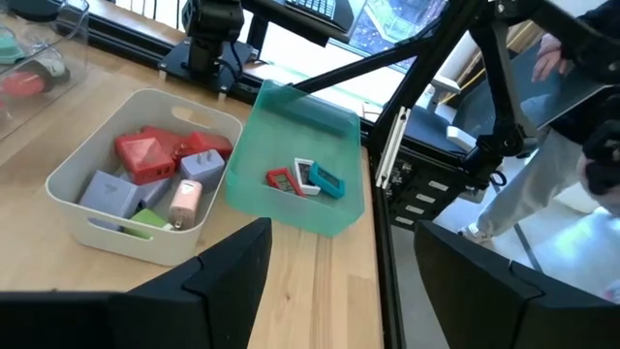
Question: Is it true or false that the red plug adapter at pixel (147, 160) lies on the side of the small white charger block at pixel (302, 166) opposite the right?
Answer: True

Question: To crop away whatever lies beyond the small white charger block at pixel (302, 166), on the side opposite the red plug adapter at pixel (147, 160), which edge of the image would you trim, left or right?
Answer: Right

